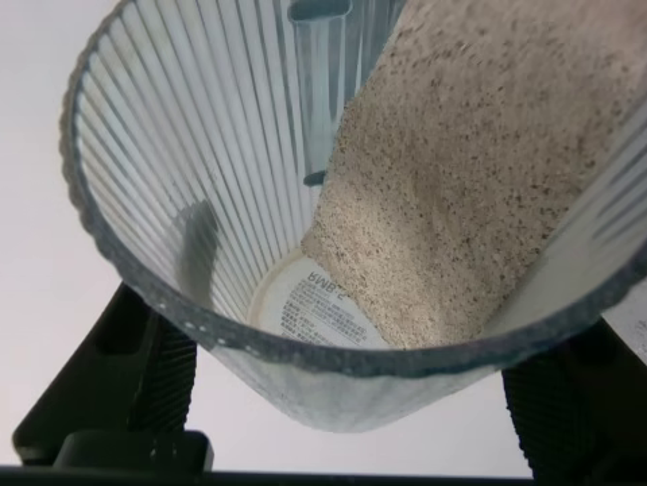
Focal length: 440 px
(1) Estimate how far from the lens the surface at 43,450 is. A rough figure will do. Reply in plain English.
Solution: In this image, the depth of the surface at 43,450 is roughly 6 centimetres.
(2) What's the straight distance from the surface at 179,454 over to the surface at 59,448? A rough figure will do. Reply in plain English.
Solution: The Euclidean distance from the surface at 179,454 to the surface at 59,448 measures 2 centimetres.
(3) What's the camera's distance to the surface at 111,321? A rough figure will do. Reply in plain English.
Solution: The range from the camera to the surface at 111,321 is 8 centimetres.
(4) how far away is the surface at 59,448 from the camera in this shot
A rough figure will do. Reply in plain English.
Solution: Along the camera's viewing axis, the surface at 59,448 is 6 centimetres out.
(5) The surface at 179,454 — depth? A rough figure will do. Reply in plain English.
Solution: The scene depth at the surface at 179,454 is 6 centimetres.
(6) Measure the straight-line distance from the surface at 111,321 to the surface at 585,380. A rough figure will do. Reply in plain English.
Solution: The vector from the surface at 111,321 to the surface at 585,380 has a length of 9 centimetres.
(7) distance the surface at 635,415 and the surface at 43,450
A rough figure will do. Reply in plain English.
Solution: The distance separating the surface at 635,415 and the surface at 43,450 is roughly 9 centimetres.
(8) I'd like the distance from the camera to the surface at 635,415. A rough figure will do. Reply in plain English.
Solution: In camera coordinates, the surface at 635,415 has a depth of 7 centimetres.
